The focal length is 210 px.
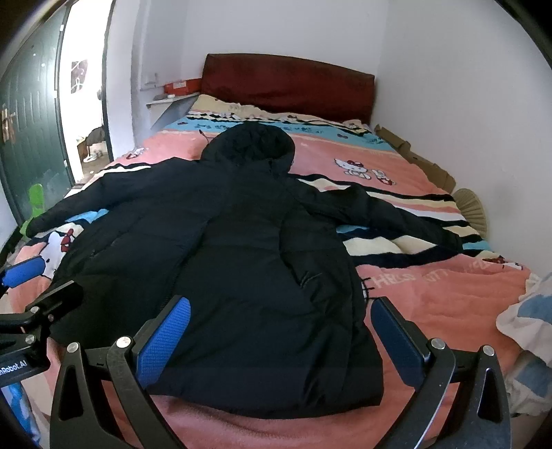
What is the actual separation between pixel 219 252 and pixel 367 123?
1822mm

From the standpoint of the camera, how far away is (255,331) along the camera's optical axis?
0.654 ft

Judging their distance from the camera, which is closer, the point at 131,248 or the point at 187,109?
the point at 131,248

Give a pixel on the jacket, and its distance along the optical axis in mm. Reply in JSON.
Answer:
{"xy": [242, 242], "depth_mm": 325}

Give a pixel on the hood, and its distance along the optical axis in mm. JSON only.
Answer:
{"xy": [252, 145], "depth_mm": 684}

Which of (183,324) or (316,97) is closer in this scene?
(183,324)

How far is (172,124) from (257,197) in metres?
1.107

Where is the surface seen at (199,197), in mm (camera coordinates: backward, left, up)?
(-439, 176, 83)

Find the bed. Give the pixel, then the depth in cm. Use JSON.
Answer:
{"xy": [348, 152], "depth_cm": 100.2}

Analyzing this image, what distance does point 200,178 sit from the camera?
1.630 feet

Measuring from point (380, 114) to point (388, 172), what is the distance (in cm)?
91.6

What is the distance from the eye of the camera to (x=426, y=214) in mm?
570

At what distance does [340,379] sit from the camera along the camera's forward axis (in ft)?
0.551

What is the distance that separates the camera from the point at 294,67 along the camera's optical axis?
50.79 inches

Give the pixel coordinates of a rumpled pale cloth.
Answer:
[528,318]

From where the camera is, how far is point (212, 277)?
257 millimetres

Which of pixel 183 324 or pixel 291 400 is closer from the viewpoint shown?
pixel 183 324

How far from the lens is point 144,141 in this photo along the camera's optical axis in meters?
0.860

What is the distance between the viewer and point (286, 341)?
191mm

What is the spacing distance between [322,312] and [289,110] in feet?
5.440

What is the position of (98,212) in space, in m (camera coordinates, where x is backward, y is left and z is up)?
(-0.396, 0.463, 0.058)
